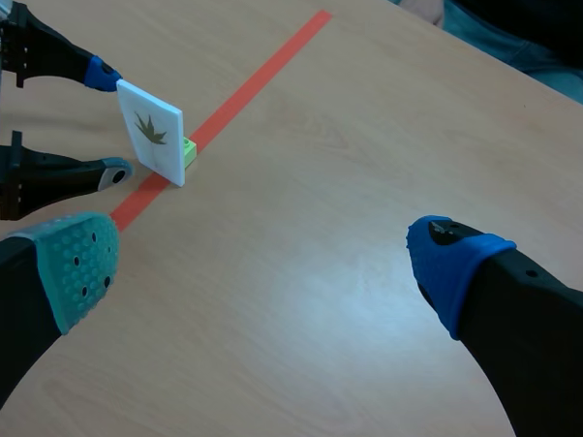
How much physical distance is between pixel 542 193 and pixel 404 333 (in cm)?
25.6

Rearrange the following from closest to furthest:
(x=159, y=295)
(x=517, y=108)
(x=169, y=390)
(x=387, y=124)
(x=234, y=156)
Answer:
(x=169, y=390), (x=159, y=295), (x=234, y=156), (x=387, y=124), (x=517, y=108)

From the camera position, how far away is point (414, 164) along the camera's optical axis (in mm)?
418

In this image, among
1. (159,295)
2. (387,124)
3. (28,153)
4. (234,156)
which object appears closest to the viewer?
(28,153)

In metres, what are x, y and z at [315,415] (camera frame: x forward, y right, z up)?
(0.288, 0.018, -0.151)

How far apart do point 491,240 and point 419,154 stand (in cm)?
35.6

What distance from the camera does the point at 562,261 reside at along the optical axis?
0.392 meters

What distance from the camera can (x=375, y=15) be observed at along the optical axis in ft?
1.747

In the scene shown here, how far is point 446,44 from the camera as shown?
1.743 ft

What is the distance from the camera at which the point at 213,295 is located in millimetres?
317

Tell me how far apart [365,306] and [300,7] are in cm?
40.9

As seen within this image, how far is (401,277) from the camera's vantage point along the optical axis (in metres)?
0.353

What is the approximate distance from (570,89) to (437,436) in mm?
827

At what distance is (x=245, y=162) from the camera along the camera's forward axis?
15.06 inches

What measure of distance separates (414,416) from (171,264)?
9.23 inches

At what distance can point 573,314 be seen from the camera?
0.066 m

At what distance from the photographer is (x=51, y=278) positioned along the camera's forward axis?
0.298 feet

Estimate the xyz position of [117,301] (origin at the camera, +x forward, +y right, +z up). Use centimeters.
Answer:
(30.2, -13.8, -6.6)

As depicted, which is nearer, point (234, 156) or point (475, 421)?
point (475, 421)

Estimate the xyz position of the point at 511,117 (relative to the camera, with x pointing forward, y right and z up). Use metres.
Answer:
(0.484, 0.287, 0.132)

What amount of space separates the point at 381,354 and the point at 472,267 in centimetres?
25.0

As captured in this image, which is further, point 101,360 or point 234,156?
point 234,156

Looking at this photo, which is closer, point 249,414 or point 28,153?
point 28,153
